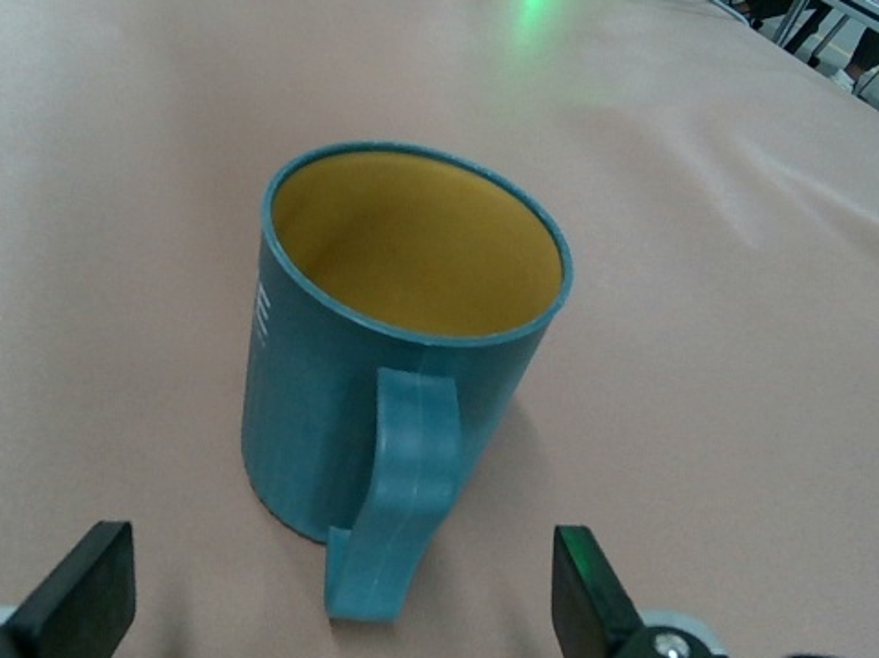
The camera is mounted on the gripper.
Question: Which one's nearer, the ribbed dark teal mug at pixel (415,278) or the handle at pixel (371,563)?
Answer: The handle, I think.

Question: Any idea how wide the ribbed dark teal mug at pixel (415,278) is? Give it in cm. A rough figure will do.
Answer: That'd be about 7 cm.

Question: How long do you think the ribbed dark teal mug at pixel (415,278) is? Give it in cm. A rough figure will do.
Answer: 12 cm end to end.

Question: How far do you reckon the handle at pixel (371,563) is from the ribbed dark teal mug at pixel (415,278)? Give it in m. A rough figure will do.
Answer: Looks like 0.09 m.

